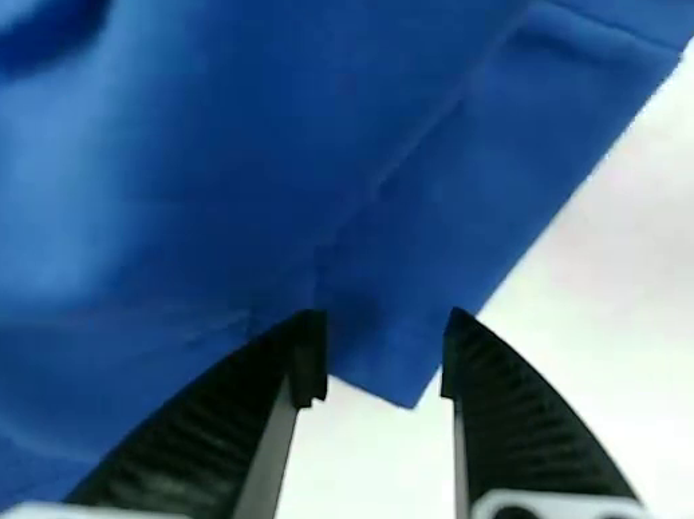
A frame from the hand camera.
Question: Need depth of pixel column 588, row 265 from the camera. Report lengths in inches. A rough figure will do. Format: JSON
Answer: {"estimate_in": 6}

Question: Need depth of pixel column 421, row 222 from the camera. Report lengths in inches. A rough figure will do. Format: JSON
Answer: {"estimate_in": 6}

Question: Need depth of pixel column 500, row 178 from the camera. Report lengths in inches. A rough figure will do. Format: JSON
Answer: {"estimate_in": 5}

Question: Need depth of pixel column 611, row 34 from the camera. Report lengths in inches. A rough figure will do. Format: JSON
Answer: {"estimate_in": 5}

Question: Need depth of pixel column 456, row 280 from the camera. Report lengths in inches. A rough figure will do. Format: JSON
Answer: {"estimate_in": 6}

Question: Need depth of pixel column 685, row 351 from the camera. Report lengths in inches. A rough figure will do. Format: JSON
Answer: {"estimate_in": 7}

Question: Give me the depth of pixel column 693, row 331. Report lengths in inches. A rough figure will do. Format: JSON
Answer: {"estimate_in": 7}

Question: how far is pixel column 588, row 265 from pixel column 421, row 222 in real life
Report lengths in inches. A rough figure will do. Format: JSON
Answer: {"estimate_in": 2}

